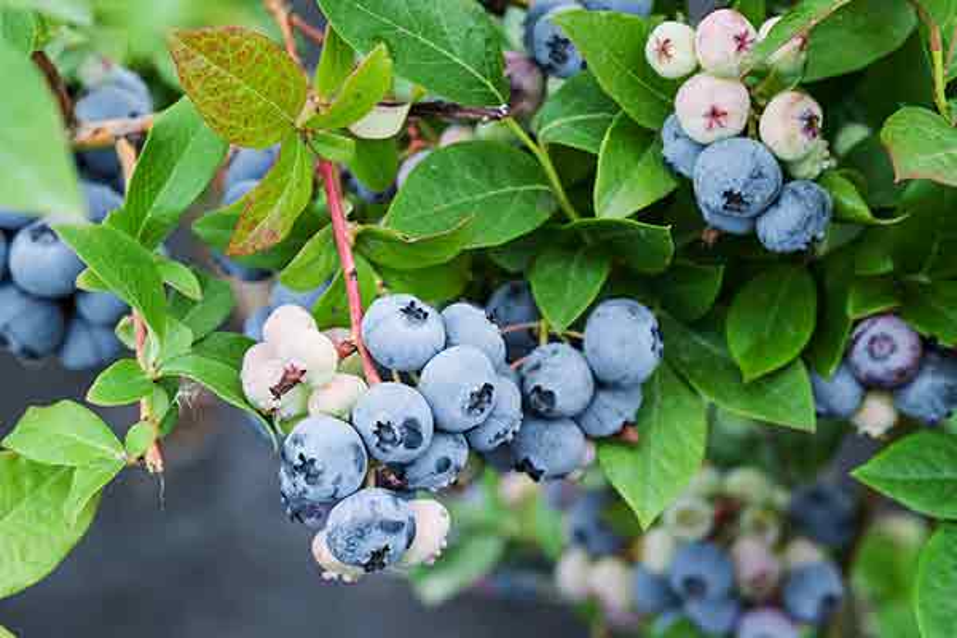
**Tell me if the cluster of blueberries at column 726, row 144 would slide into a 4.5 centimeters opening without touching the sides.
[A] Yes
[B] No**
A

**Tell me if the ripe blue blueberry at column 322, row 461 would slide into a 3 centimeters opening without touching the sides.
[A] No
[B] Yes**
B

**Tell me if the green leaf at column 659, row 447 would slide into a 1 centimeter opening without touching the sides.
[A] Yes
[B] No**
B

